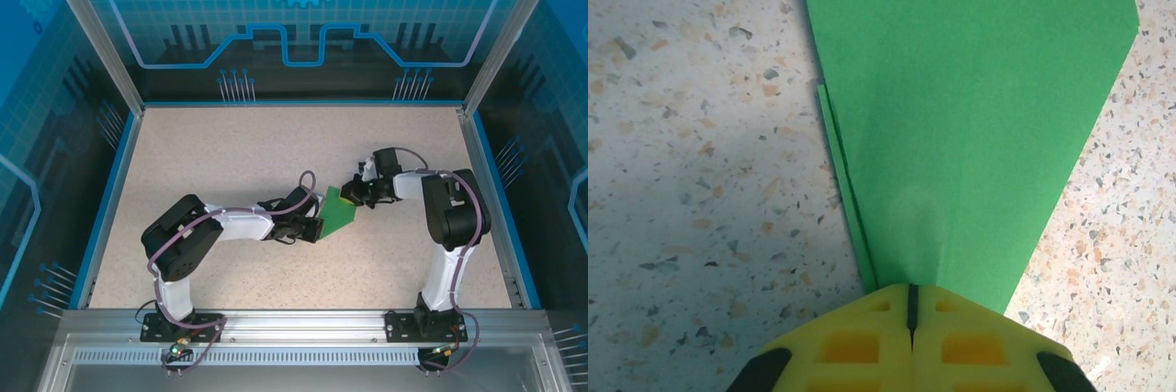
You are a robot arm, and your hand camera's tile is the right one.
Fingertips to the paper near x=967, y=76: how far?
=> around 0.059 m
